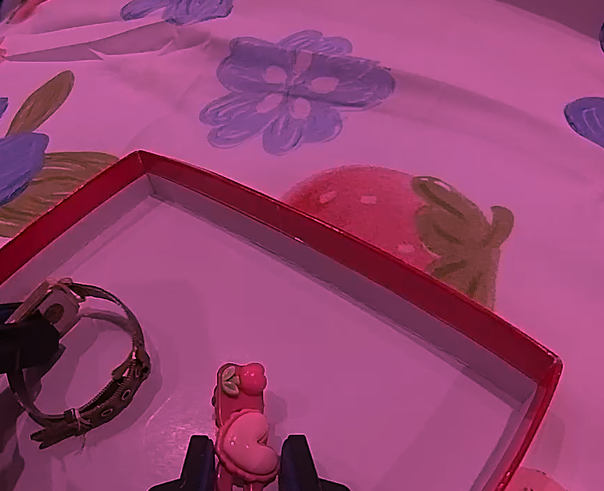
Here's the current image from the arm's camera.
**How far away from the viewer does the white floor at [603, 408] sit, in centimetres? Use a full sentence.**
The white floor at [603, 408] sits 11.5 cm from the camera.

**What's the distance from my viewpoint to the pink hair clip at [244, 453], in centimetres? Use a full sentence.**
In camera coordinates, the pink hair clip at [244, 453] has a depth of 10.6 cm.

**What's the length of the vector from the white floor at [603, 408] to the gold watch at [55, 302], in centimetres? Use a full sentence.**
Taking depth into account, the white floor at [603, 408] and the gold watch at [55, 302] are 20.9 cm apart.

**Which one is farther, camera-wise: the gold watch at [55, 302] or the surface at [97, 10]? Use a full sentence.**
Comparing how far the gold watch at [55, 302] and the surface at [97, 10] are from the camera, the farther is the surface at [97, 10].

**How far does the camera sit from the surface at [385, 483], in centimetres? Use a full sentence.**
The distance from the camera to the surface at [385, 483] comes out to 11.1 cm.

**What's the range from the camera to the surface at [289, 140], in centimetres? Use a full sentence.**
From the viewpoint of this photo, the surface at [289, 140] is 22.3 cm away.

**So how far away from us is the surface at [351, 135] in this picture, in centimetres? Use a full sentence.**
The surface at [351, 135] sits 21.3 cm from the camera.

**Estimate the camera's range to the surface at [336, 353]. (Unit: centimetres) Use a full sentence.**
Along the camera's viewing axis, the surface at [336, 353] is 14.3 cm out.

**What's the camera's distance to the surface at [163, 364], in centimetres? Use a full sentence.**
The depth of the surface at [163, 364] is 14.5 cm.

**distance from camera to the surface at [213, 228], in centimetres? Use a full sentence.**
From the lens, the surface at [213, 228] is about 19.0 cm away.

